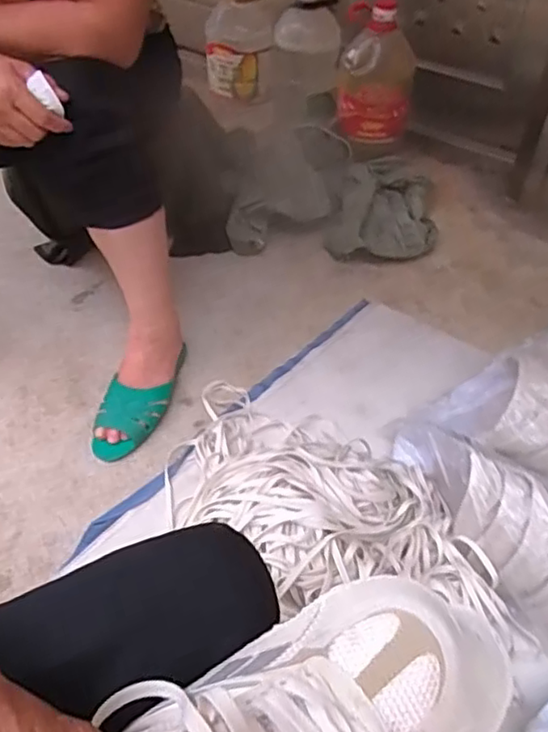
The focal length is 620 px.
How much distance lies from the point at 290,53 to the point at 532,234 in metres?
0.673

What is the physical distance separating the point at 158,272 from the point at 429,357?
0.461m

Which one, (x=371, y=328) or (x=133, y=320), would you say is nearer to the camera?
(x=133, y=320)

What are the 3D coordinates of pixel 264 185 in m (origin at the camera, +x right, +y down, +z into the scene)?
(-0.018, -0.358, 1.225)

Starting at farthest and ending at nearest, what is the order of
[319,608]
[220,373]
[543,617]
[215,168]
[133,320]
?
1. [215,168]
2. [220,373]
3. [133,320]
4. [543,617]
5. [319,608]

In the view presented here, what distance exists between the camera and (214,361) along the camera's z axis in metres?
1.035

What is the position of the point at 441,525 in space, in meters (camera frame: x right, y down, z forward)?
(0.204, 0.193, 0.761)

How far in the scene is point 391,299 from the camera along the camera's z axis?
113.3 cm

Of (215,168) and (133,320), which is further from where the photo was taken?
(215,168)

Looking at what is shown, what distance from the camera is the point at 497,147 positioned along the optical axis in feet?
4.787

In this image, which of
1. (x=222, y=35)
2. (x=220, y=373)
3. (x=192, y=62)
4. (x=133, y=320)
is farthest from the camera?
(x=192, y=62)

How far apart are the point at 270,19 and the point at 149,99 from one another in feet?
1.579

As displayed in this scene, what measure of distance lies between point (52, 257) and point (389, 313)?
0.662 meters

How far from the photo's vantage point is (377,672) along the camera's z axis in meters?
0.323

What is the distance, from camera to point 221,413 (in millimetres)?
957

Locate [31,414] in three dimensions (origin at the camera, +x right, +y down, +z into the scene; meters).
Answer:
(-0.379, 0.075, 0.975)

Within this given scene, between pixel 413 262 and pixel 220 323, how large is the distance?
0.394 meters

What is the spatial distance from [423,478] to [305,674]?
0.519 m

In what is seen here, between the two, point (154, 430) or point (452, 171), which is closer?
point (154, 430)

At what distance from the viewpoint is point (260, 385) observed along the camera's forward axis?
1.007m

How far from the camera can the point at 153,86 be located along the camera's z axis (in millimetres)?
1047

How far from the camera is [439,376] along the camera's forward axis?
98.8 cm

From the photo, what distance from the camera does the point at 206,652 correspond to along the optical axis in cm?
36.3
